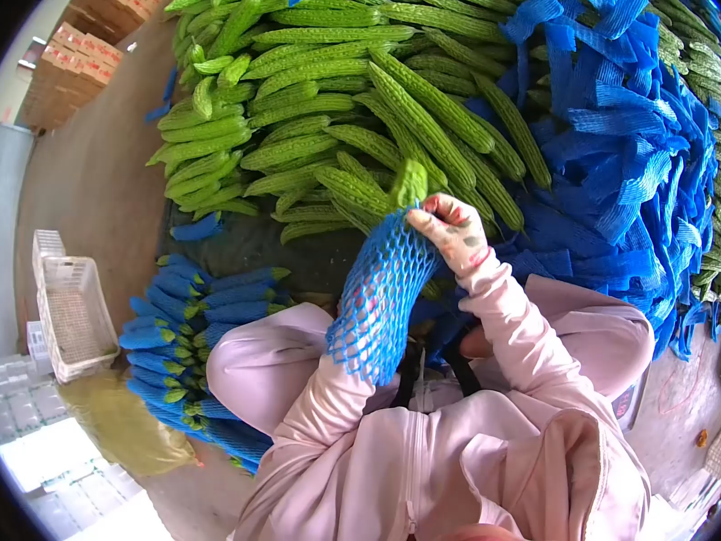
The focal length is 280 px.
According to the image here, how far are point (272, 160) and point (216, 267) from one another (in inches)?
17.39

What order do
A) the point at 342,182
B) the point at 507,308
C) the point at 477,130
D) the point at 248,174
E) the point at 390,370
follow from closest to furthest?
1. the point at 507,308
2. the point at 390,370
3. the point at 477,130
4. the point at 342,182
5. the point at 248,174

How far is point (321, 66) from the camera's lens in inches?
17.42

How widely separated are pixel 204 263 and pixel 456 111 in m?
0.864

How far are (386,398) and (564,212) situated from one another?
0.480 metres

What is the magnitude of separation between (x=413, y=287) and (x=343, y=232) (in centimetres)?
42.5

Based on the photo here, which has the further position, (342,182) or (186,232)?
(186,232)

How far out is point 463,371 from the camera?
399mm

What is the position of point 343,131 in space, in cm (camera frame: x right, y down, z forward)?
(-3.8, -28.2, 51.3)

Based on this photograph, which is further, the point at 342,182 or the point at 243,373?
the point at 342,182

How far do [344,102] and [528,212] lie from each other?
0.448 m

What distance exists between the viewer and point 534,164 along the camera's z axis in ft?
1.454

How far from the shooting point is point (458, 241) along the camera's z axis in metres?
0.289

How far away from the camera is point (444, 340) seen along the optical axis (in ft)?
2.001

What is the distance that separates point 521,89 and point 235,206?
2.726ft

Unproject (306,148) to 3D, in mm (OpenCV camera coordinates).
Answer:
(-123, -267, 561)

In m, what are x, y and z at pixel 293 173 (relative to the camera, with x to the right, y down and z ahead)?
(-0.153, -0.217, 0.588)

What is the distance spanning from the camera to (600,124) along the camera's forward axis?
29.6cm

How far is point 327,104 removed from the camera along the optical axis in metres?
0.505

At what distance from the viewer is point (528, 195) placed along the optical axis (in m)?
0.487

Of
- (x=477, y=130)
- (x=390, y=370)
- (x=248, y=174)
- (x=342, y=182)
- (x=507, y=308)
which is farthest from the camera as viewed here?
(x=248, y=174)

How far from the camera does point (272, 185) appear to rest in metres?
0.607

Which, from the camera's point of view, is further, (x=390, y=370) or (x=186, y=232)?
(x=186, y=232)
